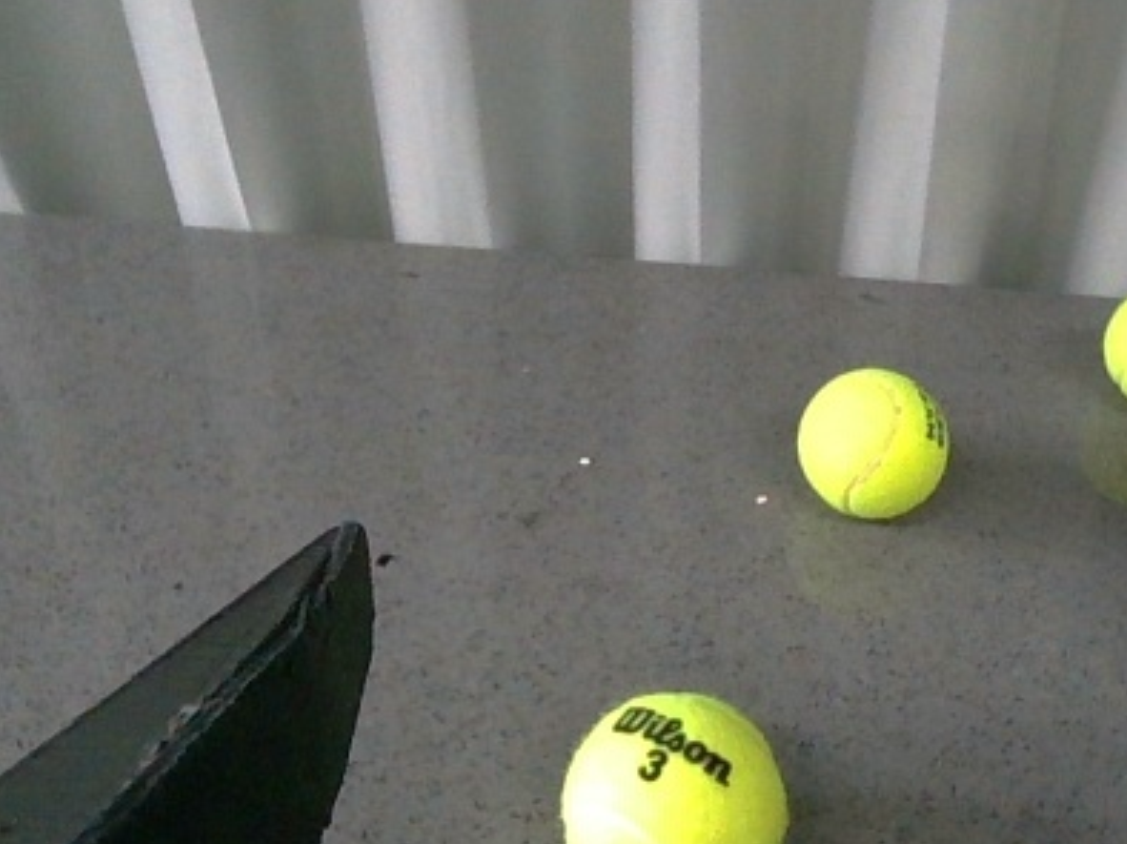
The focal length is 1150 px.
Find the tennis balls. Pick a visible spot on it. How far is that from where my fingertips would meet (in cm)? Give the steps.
Where the fingertips would meet: at (825, 574), depth: about 10.2 cm
Tennis balls: at (673, 811), depth: about 32.7 cm
Forward = object depth - fingertip depth = 32.7 - 10.2 = 22.5 cm
Right of the fingertips: about -2.4 cm
Down from the fingertips: about 11.6 cm
Total distance = sqrt(forward^2 + right^2 + down^2) = sqrt(22.5^2 + (-2.4)^2 + 11.6^2) = 25.4 cm
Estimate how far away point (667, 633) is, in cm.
45.4
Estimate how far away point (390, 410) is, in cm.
57.4
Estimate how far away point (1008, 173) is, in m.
0.687
